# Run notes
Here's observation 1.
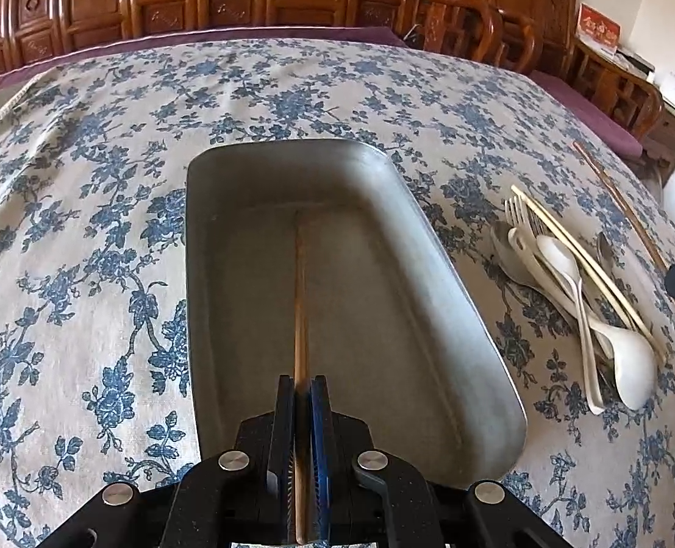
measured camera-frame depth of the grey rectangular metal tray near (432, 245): 185 millimetres
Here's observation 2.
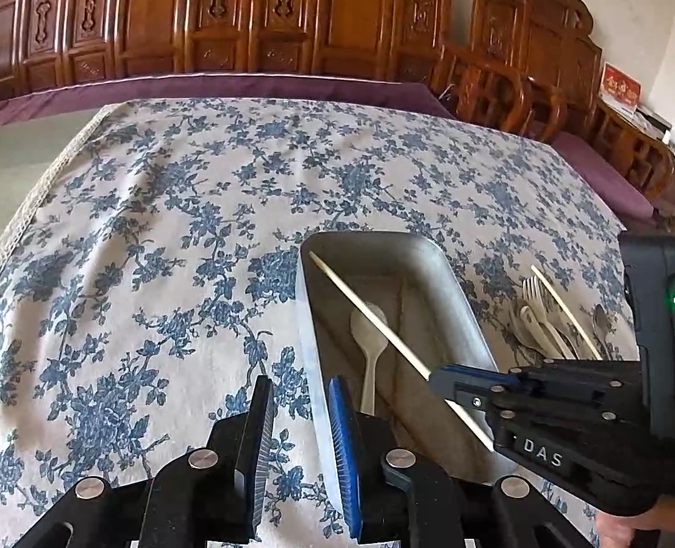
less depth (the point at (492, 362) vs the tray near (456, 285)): the point at (492, 362)
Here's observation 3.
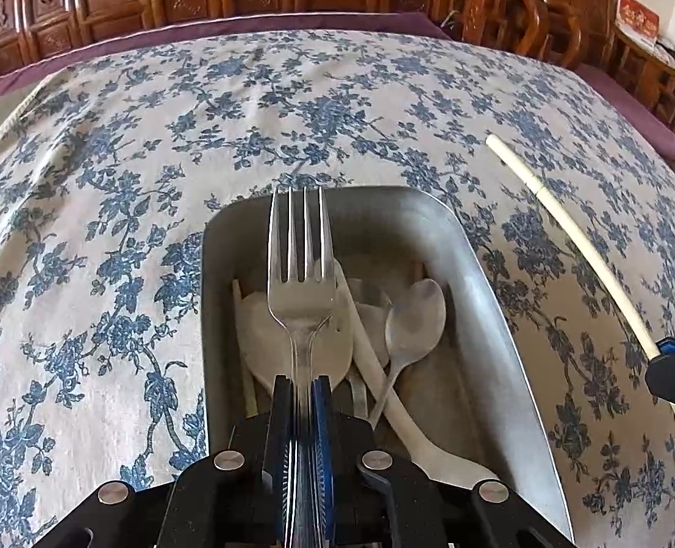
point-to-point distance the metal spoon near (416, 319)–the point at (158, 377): 134 millimetres
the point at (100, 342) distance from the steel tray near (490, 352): 202 millimetres
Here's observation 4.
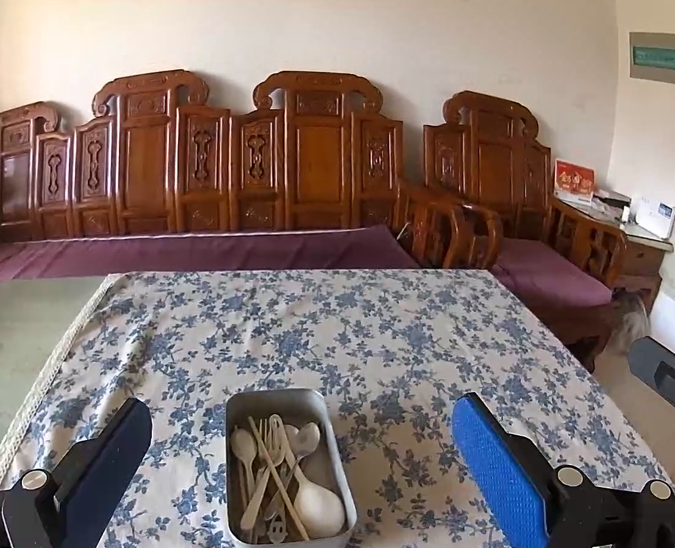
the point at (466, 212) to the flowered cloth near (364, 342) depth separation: 517 millimetres
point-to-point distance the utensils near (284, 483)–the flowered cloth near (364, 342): 317 millimetres
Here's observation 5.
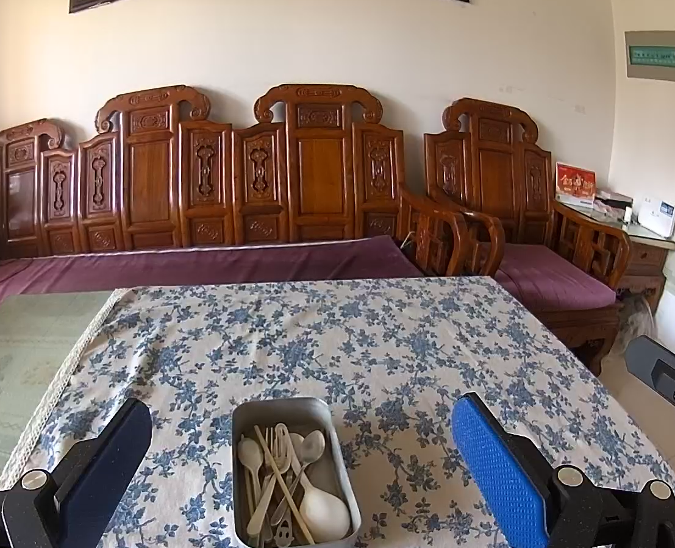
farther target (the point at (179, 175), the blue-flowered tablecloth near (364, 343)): the point at (179, 175)
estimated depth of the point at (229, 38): 1292 millimetres
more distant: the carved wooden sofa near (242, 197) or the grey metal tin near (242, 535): the carved wooden sofa
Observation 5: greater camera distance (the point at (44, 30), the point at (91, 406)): the point at (44, 30)
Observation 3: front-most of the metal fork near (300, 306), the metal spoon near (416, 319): the metal fork
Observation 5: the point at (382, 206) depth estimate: 1541 millimetres
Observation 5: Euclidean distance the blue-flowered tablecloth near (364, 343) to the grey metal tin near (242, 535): 427 millimetres
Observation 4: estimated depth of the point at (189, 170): 1378 millimetres
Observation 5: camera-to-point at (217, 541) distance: 308 millimetres
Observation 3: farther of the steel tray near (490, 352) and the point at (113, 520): the steel tray near (490, 352)
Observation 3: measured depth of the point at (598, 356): 200 millimetres
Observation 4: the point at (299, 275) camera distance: 864 millimetres
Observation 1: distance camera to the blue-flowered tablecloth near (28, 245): 207 millimetres
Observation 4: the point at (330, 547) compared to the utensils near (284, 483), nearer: the point at (330, 547)
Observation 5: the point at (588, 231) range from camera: 1368 millimetres
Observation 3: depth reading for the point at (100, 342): 177 millimetres
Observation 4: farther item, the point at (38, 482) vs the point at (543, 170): the point at (543, 170)
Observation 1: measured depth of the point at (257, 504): 66 millimetres
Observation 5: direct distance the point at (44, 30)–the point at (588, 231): 2632 millimetres
